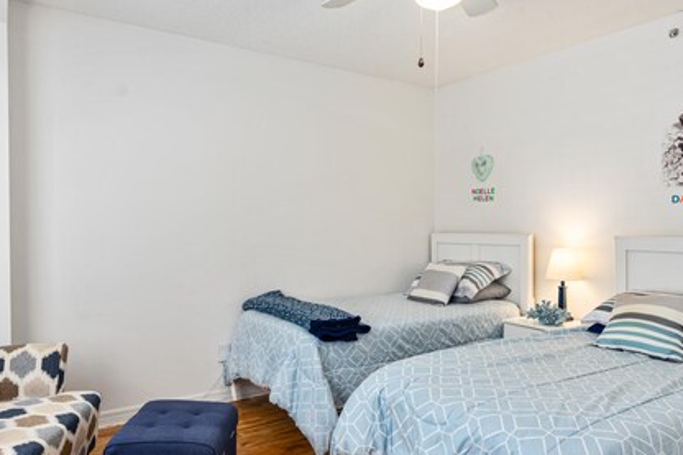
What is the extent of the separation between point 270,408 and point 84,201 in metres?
1.82

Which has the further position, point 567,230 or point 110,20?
point 567,230

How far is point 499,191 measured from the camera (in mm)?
4195

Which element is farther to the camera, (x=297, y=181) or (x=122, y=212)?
(x=297, y=181)

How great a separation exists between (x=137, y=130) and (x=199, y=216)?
0.67m

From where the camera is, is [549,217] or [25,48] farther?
[549,217]

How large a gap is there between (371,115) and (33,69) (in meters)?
2.47

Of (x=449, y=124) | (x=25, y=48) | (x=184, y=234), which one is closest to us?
(x=25, y=48)

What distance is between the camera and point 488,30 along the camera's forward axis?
11.0ft

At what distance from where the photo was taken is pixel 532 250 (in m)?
3.92

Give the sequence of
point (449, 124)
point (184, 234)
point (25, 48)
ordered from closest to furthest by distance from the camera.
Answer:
1. point (25, 48)
2. point (184, 234)
3. point (449, 124)

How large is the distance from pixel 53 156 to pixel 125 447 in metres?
1.81

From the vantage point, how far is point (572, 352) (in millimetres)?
2508

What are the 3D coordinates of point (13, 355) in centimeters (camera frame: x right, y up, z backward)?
(-159, -62, -243)

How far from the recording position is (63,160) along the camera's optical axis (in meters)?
2.99

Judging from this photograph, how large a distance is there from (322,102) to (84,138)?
1.77 m

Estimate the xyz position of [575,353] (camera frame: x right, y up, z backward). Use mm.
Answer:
(1099, -597, -2477)

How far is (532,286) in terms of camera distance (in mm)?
3915

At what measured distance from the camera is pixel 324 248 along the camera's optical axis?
4.05m

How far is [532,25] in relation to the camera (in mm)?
3293

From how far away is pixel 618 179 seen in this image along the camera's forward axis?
344 cm

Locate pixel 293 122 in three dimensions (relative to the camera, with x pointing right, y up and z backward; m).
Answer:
(-0.37, 0.79, -3.90)

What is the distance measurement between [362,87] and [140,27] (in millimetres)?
1786
